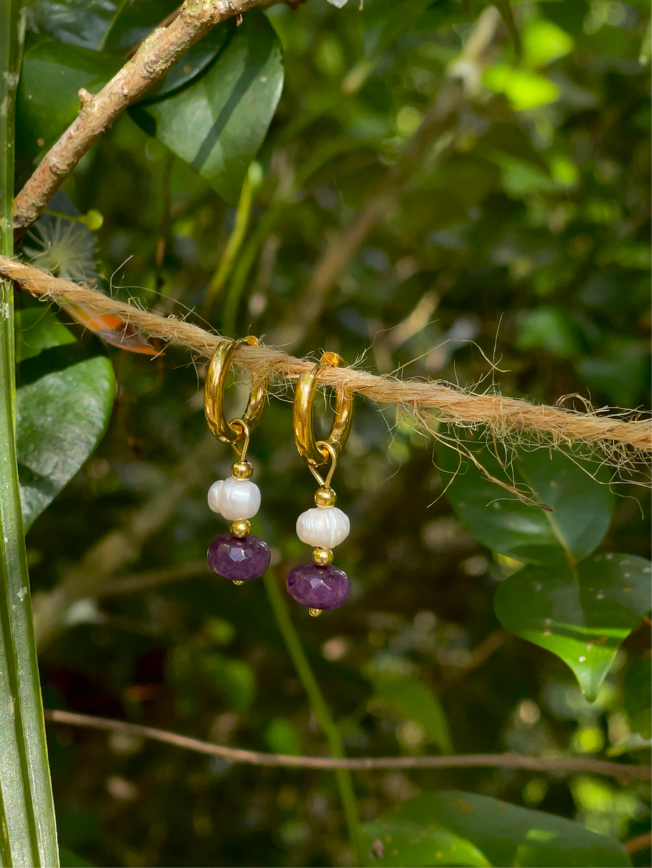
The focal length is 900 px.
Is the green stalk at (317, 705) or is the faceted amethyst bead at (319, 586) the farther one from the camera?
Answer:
The green stalk.
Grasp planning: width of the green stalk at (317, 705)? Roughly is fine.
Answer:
3 millimeters.
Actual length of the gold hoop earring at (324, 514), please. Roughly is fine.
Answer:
34 millimeters.
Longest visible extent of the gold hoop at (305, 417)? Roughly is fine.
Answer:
16 millimeters.
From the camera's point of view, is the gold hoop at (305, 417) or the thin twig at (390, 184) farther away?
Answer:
The thin twig.
